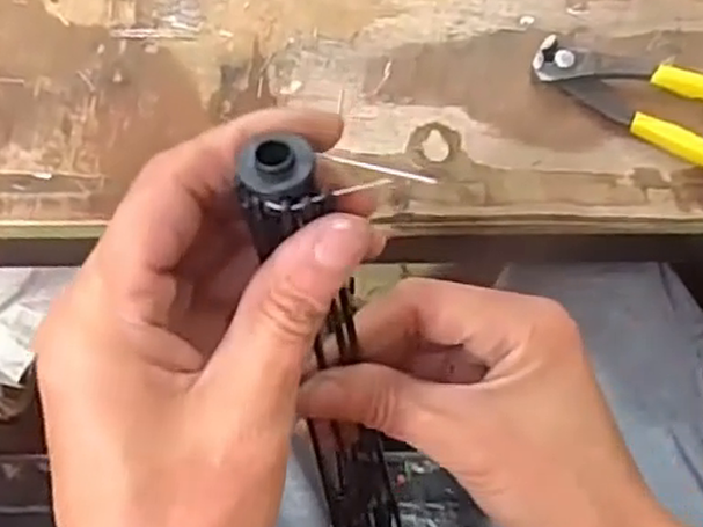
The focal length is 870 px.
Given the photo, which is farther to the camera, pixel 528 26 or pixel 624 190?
pixel 528 26

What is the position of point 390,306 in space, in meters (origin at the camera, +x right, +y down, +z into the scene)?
(0.013, 0.014, 0.283)

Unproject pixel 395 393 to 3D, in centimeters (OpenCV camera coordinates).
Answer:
(1.4, 4.1, 27.9)

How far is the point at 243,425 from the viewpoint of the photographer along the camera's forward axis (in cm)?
21.2

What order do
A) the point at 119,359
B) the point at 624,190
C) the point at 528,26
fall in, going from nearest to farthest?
the point at 119,359 → the point at 624,190 → the point at 528,26

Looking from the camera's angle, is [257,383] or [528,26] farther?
[528,26]

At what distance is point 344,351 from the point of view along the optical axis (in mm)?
279

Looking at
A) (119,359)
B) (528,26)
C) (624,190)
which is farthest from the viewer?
(528,26)

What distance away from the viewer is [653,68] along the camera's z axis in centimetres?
42.9

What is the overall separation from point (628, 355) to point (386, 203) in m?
0.15

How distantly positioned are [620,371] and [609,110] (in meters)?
0.14

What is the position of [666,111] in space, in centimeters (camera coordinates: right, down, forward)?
(15.9, -7.7, 42.7)

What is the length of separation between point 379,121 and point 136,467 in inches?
10.60

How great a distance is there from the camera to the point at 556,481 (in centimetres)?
27.6

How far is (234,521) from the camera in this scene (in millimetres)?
213

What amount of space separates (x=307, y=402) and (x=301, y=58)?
238mm

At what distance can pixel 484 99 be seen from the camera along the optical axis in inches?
17.47

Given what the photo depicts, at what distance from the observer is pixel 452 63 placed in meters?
0.45

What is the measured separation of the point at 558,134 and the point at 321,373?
218 millimetres

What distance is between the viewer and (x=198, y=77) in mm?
456

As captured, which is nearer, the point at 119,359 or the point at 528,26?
the point at 119,359

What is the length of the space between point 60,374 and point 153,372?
2.1 cm

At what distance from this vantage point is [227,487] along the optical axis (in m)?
0.21
